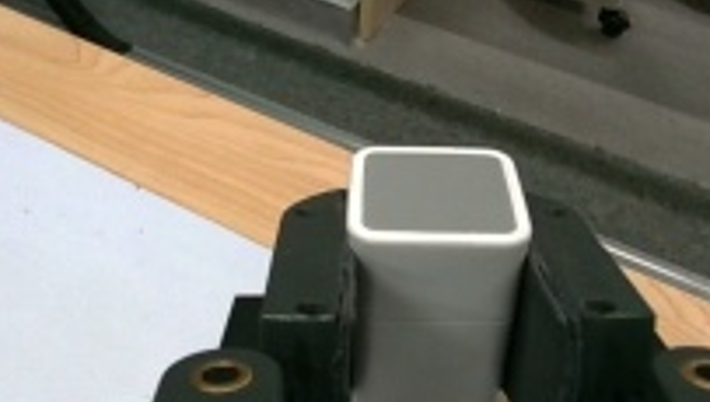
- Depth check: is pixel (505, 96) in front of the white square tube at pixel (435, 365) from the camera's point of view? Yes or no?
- No.
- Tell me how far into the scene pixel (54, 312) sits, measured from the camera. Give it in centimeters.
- Approx. 30.2 cm.
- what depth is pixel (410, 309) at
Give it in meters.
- Approx. 0.091 m.
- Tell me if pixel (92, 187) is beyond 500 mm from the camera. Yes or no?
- No.
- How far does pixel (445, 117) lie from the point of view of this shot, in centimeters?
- Approx. 145.1 cm.
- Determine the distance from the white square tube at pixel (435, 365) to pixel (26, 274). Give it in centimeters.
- Approx. 26.4 cm.
